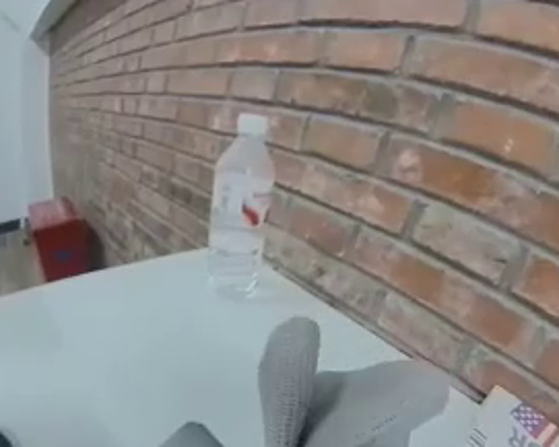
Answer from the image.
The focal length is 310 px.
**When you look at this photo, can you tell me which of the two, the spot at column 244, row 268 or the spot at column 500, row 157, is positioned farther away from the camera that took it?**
the spot at column 244, row 268

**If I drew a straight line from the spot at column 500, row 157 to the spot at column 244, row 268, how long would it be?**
30.8 cm

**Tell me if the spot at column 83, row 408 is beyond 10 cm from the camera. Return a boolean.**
true

